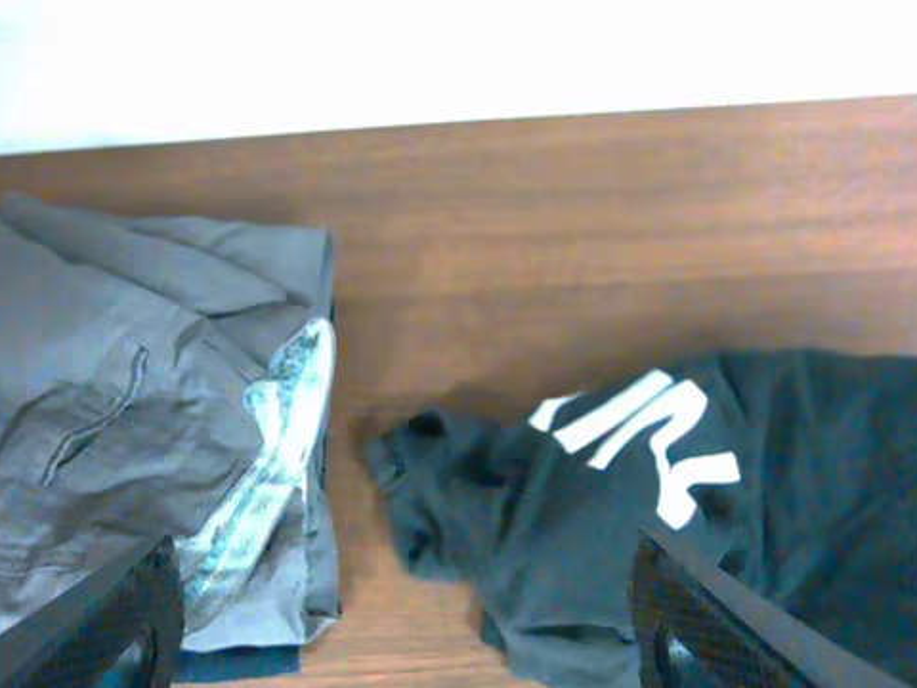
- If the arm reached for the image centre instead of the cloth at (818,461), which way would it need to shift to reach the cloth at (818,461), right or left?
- Right.
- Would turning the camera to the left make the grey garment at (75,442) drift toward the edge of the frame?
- No.
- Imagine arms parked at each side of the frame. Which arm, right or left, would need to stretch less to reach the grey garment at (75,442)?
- Left.
